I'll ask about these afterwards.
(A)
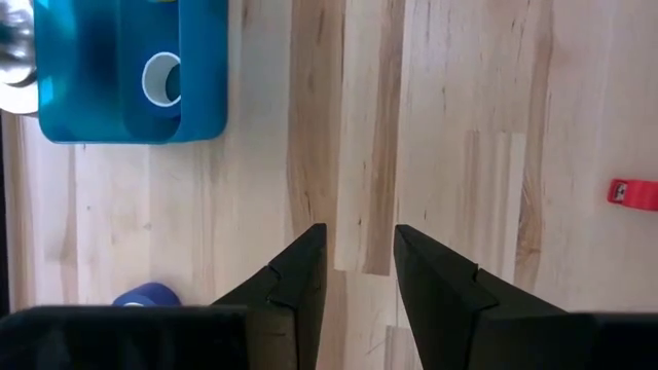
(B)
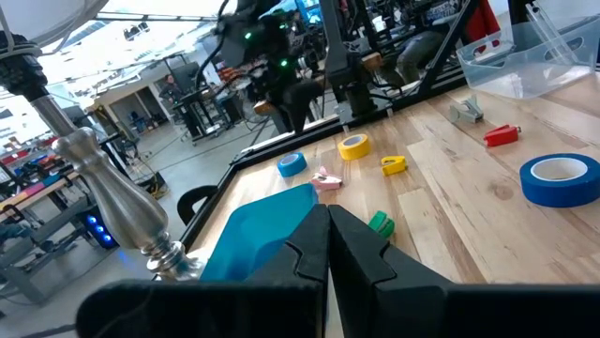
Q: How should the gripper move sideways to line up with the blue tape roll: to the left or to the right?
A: Right
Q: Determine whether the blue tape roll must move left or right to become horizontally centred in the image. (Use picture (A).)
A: Right
